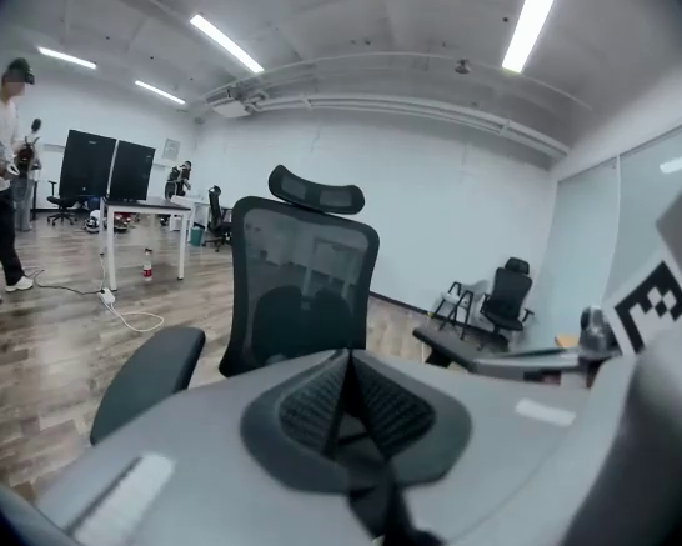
which nearer point x=219, y=292 vs point x=510, y=260	Point x=219, y=292
3D dist point x=401, y=335 to point x=355, y=195	1.7 m
point x=279, y=155 distance from point x=510, y=260	4.3 m
